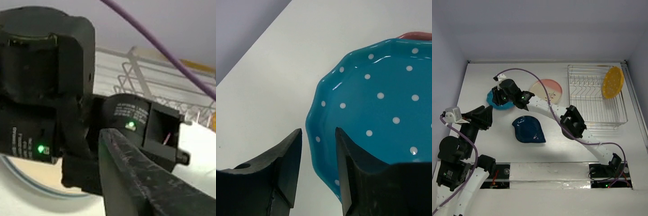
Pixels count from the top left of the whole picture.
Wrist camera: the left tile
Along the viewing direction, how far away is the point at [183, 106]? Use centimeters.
I'd say 92.8 centimeters.
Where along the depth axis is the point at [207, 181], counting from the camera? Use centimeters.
Approximately 31.3 centimeters.
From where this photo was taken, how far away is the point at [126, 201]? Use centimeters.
9.3 centimeters or so.
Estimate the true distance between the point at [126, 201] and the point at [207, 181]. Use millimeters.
They're about 232 millimeters apart.
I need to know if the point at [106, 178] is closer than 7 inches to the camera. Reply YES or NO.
YES
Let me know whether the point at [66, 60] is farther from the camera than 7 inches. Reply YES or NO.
YES
